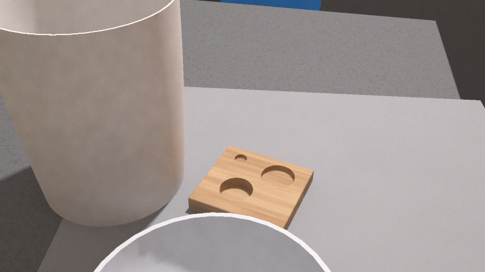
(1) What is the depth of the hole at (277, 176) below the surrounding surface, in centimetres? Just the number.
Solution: 0.5
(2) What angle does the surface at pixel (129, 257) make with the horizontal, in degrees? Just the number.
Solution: 80
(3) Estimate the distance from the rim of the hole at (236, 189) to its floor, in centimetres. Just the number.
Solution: 0.9
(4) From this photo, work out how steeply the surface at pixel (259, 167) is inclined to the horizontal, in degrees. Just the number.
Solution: 0
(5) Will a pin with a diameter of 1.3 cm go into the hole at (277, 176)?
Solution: yes
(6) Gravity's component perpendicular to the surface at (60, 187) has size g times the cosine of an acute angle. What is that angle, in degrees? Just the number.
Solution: 86
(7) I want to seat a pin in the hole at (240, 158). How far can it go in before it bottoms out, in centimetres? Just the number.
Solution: 0.3
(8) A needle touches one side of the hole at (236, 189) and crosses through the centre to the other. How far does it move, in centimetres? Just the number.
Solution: 2.6
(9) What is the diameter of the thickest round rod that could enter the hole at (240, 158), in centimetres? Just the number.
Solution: 1.0
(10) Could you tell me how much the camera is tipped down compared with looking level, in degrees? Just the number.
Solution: 38
